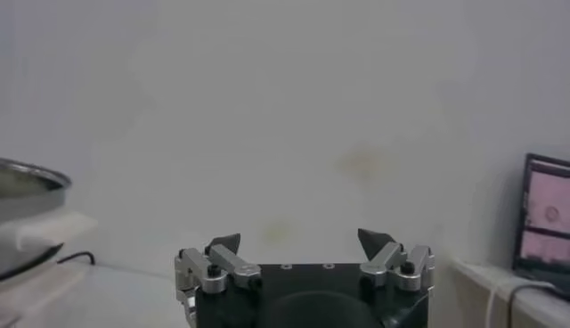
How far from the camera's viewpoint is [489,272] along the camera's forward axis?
60.0cm

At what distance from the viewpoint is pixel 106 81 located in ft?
2.060

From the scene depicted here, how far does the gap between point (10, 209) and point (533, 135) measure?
919 mm

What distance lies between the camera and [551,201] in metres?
0.643

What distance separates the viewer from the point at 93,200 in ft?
2.030

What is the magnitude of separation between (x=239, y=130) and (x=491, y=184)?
58.5cm

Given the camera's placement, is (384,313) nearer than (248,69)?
Yes

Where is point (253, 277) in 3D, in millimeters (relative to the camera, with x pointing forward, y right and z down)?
(146, -17, 54)

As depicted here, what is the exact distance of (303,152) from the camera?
637 mm

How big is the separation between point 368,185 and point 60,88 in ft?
2.305

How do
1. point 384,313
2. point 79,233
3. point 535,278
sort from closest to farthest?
point 384,313 < point 79,233 < point 535,278

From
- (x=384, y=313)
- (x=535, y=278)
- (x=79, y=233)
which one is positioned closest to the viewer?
(x=384, y=313)

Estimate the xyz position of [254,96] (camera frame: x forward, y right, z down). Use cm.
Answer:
(62.8, -7.1, -15.5)

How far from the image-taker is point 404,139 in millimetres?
650

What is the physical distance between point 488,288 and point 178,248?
0.612 m

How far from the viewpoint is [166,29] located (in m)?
0.624

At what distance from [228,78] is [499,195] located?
26.20 inches

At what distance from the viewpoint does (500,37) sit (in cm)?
65.4

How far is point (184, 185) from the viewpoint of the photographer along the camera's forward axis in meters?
0.626

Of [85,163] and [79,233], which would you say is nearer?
[79,233]

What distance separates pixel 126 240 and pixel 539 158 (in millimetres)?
922

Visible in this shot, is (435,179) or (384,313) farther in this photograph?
(435,179)

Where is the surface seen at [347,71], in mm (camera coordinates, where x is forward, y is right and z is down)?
(636, 131, -212)
